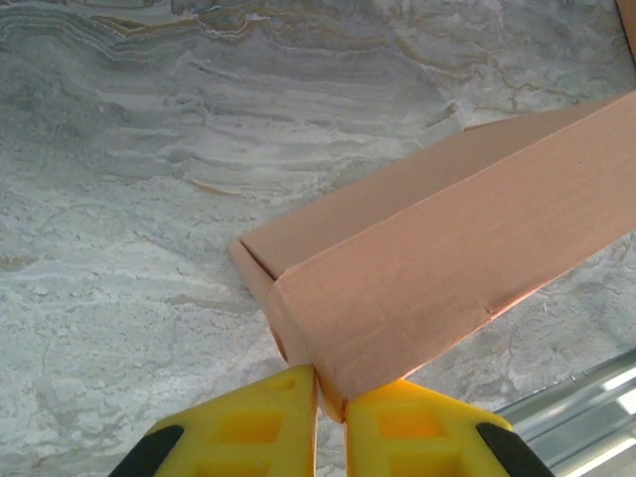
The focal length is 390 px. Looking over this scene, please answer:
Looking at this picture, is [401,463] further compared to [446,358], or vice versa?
[446,358]

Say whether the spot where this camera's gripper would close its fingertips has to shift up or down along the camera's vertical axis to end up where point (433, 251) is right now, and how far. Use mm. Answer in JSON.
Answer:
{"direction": "up", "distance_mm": 32}

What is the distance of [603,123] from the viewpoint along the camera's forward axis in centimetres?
12.5

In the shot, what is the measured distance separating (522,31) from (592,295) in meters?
0.187

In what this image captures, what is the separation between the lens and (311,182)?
0.678 feet

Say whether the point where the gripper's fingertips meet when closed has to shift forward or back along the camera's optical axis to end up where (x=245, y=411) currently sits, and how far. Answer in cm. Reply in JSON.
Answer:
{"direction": "back", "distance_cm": 2.3}

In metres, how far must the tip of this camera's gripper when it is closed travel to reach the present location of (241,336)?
0.120

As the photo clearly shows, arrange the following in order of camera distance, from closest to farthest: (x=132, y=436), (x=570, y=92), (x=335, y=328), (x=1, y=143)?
1. (x=335, y=328)
2. (x=1, y=143)
3. (x=132, y=436)
4. (x=570, y=92)

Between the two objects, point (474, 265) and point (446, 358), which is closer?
point (474, 265)

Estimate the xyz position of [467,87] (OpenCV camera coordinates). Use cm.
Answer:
(8.6, -8.9, 22.9)

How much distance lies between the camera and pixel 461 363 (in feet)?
0.813

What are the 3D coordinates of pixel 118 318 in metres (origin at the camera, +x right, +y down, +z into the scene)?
(-0.097, 0.038, 0.185)

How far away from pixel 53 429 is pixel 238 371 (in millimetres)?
88

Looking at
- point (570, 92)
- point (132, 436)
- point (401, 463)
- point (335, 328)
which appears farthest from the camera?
point (570, 92)

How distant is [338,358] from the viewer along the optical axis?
0.083 metres

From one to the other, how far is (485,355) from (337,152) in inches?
6.41

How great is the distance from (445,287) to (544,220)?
0.038 m

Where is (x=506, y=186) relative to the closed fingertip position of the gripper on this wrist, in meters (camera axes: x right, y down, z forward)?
(0.052, -0.050, 0.021)

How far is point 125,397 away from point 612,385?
0.336 metres

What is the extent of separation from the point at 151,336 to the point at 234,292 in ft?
0.146

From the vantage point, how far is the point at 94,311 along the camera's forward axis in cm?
18.1

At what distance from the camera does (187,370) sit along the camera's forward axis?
0.645 feet

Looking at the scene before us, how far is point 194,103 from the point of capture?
0.185m

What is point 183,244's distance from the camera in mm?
190

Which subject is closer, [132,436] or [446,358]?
[132,436]

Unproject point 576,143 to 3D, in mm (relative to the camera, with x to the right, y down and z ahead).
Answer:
(80, -30, 121)

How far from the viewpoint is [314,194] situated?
20.8cm
